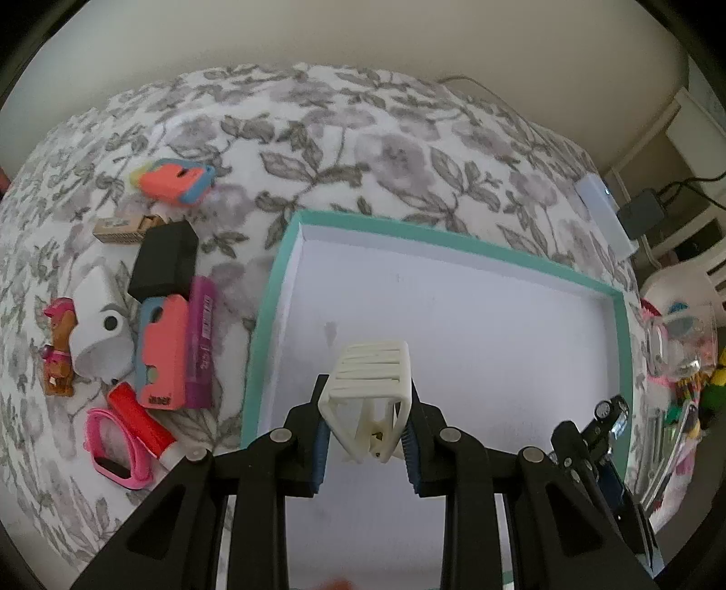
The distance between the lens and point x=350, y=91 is 247 millimeters.
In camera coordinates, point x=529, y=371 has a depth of 171 millimeters.
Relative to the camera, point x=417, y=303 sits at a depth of 175 millimeters.
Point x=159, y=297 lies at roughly 140 millimeters from the camera.
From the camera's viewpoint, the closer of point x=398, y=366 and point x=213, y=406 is point x=398, y=366.
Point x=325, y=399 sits 87 millimeters from the camera.
